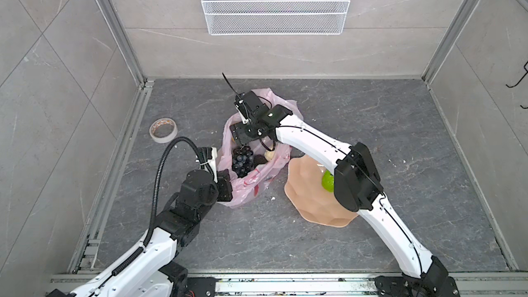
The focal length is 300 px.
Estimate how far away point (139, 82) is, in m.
1.246
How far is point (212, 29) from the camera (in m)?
0.971
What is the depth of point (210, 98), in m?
1.167
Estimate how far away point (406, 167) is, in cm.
98.3
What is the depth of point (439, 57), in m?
1.159
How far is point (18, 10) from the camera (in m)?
0.674
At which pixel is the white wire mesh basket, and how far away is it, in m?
(230, 10), 0.956 m
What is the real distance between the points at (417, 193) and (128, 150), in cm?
95.8
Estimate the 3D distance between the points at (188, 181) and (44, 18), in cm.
54.8
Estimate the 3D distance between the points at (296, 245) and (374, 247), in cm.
21.4
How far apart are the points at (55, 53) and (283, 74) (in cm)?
77.4
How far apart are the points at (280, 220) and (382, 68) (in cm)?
74.5
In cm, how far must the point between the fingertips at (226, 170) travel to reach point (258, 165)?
9.2
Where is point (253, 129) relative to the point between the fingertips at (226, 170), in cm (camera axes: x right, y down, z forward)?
7.7, -11.9, -3.2
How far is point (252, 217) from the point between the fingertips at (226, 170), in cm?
15.9
